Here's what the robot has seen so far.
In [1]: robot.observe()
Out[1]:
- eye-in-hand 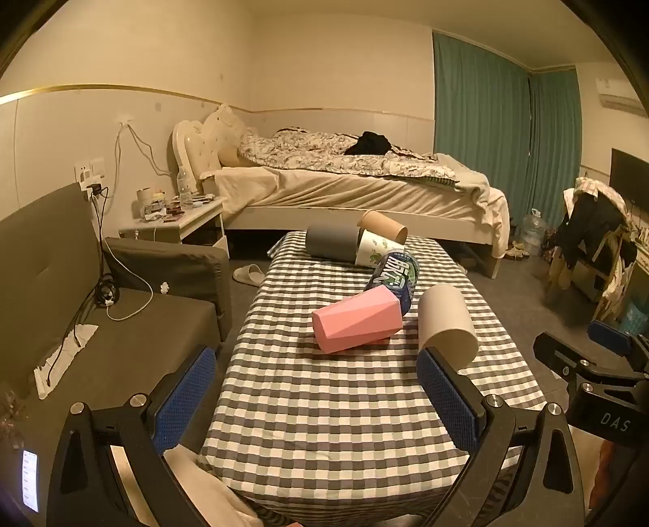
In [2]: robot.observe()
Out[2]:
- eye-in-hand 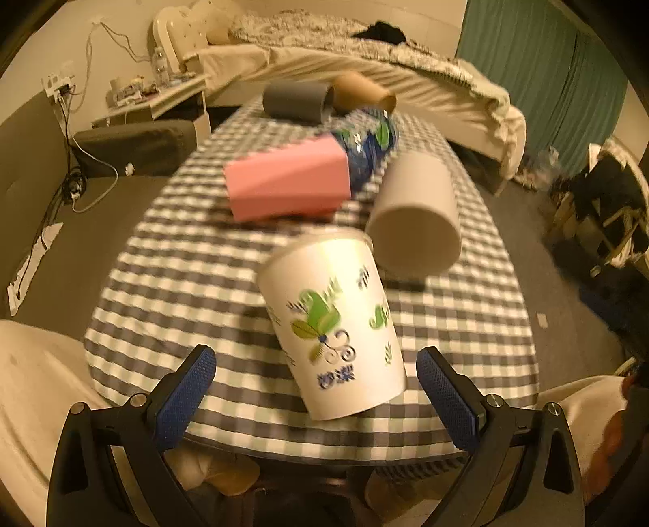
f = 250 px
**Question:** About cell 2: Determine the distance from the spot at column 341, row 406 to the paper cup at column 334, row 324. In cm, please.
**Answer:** 3.7

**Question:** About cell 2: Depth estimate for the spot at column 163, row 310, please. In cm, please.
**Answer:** 15.3

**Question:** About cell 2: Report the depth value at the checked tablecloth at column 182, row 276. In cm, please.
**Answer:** 17.0

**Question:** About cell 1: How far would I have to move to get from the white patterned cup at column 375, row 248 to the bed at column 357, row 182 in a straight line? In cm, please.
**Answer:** 95.1

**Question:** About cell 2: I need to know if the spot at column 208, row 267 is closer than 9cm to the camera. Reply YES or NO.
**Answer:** NO

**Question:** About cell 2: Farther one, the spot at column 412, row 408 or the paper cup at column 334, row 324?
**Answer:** spot at column 412, row 408

